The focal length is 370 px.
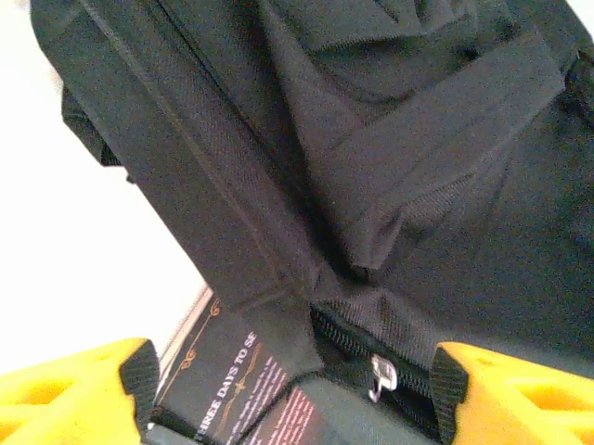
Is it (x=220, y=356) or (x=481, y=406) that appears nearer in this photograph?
(x=481, y=406)

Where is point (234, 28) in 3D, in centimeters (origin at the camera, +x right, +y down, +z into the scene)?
(-2.4, -8.3, 15.3)

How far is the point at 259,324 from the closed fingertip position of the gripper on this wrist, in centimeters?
6.9

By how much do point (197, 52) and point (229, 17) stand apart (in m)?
0.022

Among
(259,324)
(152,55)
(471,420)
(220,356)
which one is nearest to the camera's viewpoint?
(471,420)

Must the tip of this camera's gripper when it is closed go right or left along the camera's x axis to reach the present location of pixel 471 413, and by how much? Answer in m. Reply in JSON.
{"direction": "right", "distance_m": 0.038}

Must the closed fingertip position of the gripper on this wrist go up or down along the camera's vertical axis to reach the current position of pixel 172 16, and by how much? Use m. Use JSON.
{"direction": "up", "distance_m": 0.115}

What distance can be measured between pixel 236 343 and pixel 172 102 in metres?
0.186

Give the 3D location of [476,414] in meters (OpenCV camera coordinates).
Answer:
(0.039, 0.039, 0.075)

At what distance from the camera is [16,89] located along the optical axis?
0.666 ft

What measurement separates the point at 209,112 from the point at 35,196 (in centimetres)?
13.6

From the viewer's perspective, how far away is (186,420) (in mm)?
241

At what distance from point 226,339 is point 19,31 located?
22.7 centimetres

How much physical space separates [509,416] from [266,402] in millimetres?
246

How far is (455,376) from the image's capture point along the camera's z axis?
3.31 inches

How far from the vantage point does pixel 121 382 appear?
79mm

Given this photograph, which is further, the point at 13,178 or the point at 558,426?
the point at 13,178

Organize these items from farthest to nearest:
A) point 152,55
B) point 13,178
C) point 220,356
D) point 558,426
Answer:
point 220,356 > point 13,178 > point 152,55 > point 558,426

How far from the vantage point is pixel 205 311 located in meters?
0.255

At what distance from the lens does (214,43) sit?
14.9 centimetres

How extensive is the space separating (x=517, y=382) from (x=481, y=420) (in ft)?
0.036

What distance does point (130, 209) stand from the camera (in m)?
0.237

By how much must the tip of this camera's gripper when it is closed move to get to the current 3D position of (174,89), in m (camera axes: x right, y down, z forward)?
(-0.045, -0.086, 0.043)

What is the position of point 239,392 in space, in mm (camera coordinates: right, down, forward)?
(-37, 123, 267)

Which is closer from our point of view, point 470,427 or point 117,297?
point 470,427

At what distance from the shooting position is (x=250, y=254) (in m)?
0.149

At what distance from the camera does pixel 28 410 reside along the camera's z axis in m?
0.060
